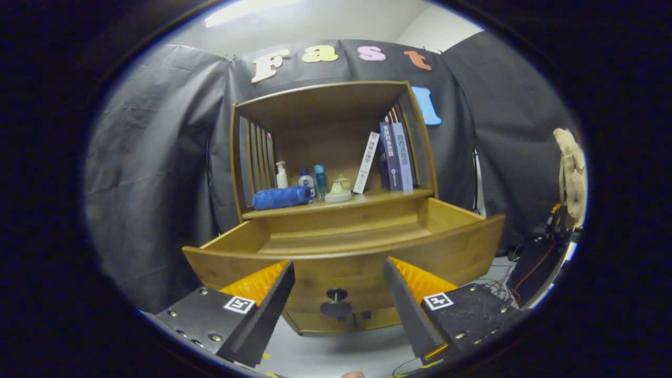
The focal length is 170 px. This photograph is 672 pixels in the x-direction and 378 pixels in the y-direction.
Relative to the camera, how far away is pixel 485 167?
0.829 meters

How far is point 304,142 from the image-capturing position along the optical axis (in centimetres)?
75.5

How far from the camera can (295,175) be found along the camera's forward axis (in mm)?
768

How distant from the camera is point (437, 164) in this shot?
82.3cm

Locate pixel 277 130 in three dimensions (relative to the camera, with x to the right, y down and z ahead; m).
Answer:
(-0.291, -0.351, 0.712)

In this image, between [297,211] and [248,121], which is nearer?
[297,211]

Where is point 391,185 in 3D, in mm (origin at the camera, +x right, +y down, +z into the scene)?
(174, -40, 561)

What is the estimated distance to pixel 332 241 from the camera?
1.547ft

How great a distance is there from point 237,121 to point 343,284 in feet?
1.840

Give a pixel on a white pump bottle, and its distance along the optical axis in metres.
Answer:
[281, 175], 0.679 metres

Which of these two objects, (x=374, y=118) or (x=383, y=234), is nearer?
(x=383, y=234)

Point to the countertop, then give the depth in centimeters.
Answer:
(378, 198), 45.6 centimeters

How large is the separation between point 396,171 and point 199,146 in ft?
3.078

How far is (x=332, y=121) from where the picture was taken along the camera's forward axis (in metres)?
0.707

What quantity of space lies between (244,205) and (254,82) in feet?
3.070

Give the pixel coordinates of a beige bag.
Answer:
[573, 174]

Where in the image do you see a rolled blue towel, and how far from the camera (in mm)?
(281, 198), 474 mm

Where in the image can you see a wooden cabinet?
(336,209)

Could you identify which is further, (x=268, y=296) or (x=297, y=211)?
(x=297, y=211)

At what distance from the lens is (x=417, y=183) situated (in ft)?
1.696

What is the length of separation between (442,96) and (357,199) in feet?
3.350

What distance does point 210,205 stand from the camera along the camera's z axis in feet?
2.270

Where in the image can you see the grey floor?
[336, 351]
